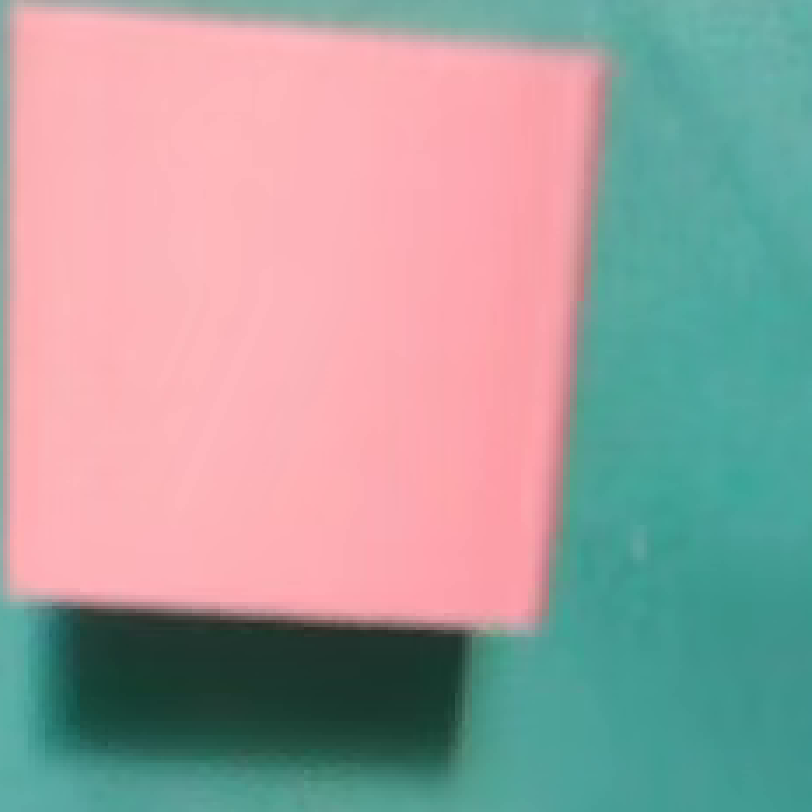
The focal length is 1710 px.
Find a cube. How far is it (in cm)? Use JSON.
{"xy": [302, 239], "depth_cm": 8.7}
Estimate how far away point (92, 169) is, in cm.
8.6
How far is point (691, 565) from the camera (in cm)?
12.4
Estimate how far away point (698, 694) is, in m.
0.127
